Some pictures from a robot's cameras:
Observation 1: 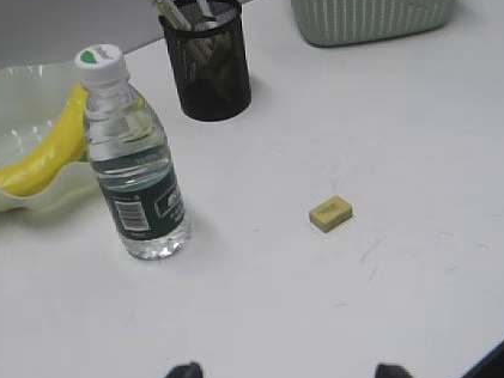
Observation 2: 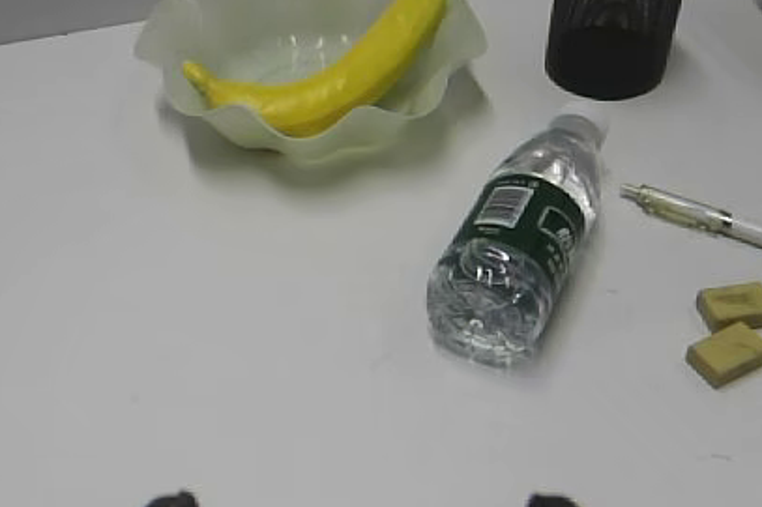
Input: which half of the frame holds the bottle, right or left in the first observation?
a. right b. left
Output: b
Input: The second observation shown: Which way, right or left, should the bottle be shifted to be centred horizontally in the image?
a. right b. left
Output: b
